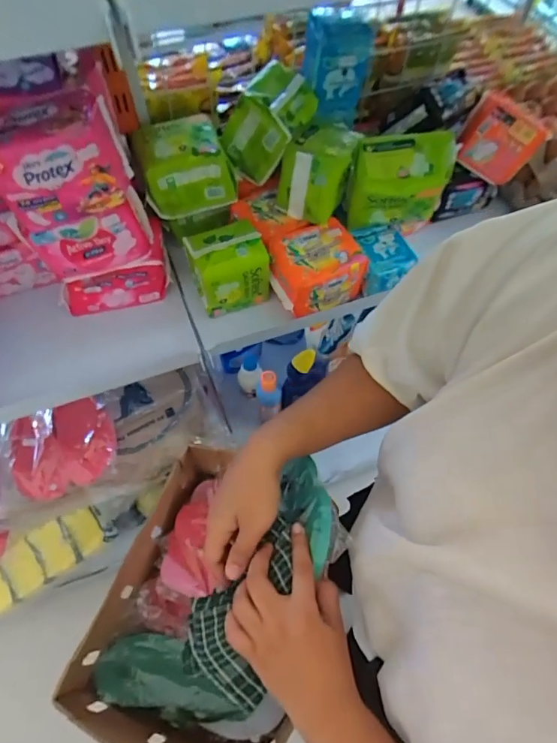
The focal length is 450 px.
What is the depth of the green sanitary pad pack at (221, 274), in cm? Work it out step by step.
Opposite edges: (219, 227), (245, 308)
Physical size: about 11.5 cm
Apparent size = sqrt((245 - 219)^2 + (308 - 227)^2) = 85 px
Distance from the camera = focal length * physical size / apparent size = 450 * 11.5 / 85 = 60.9 cm
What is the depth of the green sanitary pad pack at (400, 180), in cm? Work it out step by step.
Opposite edges: (348, 180), (449, 180)
Physical size: about 13.9 cm
Apparent size = 449 - 348 = 101 px
Distance from the camera = focal length * physical size / apparent size = 450 * 13.9 / 101 = 61.9 cm
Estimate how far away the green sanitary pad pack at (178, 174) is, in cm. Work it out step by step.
Opposite edges: (170, 120), (196, 214)
Physical size: about 13.4 cm
Apparent size = sqrt((196 - 170)^2 + (214 - 120)^2) = 98 px
Distance from the camera = focal length * physical size / apparent size = 450 * 13.4 / 98 = 61.5 cm
